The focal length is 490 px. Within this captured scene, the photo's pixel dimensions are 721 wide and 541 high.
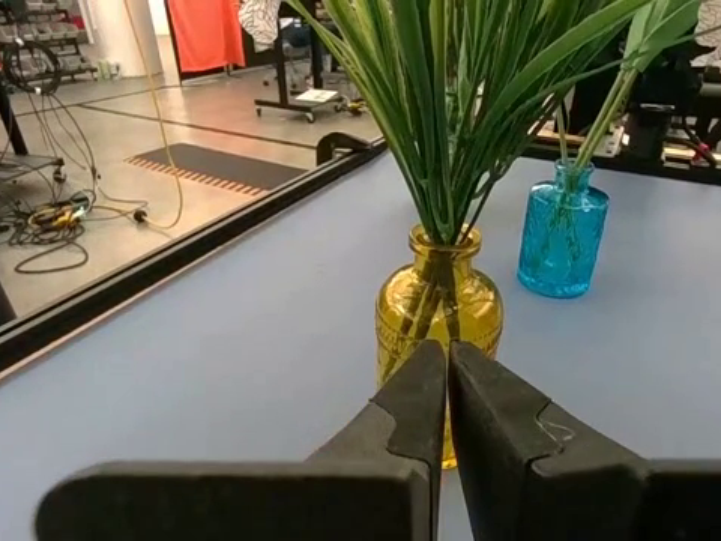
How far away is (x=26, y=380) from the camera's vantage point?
13.29 inches

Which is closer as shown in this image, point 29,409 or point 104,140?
point 29,409

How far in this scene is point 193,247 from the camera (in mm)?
472

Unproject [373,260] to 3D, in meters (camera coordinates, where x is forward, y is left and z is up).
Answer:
(0.459, -0.013, 0.009)

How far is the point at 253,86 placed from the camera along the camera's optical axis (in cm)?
526.3

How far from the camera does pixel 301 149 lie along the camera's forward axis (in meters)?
3.501

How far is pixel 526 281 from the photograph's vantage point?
1.327ft

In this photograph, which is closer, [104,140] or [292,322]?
[292,322]

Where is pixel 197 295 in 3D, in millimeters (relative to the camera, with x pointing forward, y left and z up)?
(419, 135, -21)

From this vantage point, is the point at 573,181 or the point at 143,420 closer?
the point at 143,420

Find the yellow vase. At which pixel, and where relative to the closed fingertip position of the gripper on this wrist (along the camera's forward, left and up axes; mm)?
(440, 325), offset (104, -16, -4)

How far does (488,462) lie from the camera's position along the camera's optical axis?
7.1 cm

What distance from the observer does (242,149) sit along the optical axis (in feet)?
11.589

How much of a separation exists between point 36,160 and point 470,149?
362.4 centimetres

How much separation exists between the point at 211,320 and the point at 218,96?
199.97 inches

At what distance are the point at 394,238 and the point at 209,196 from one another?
2553 mm

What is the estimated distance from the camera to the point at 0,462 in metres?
0.282

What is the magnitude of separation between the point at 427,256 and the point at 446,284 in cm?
1.6
